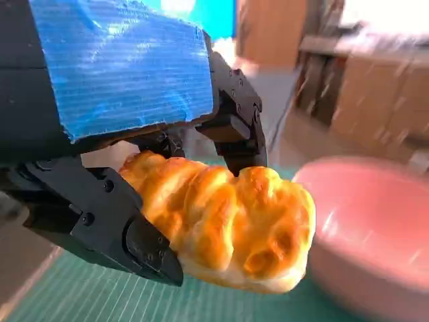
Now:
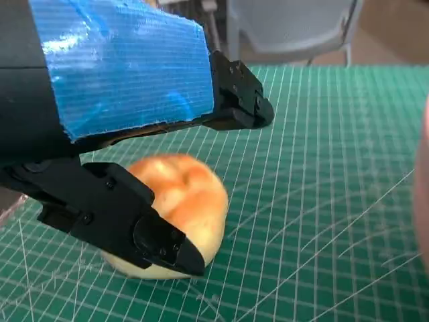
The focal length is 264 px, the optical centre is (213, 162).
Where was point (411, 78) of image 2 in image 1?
hidden
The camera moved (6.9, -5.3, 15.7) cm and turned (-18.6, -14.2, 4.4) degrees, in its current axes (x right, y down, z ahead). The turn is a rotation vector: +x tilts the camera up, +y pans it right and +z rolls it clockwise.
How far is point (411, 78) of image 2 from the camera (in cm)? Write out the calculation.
In image 1: hidden, so can't triangulate
Depth by eye ≈ 24.9 cm
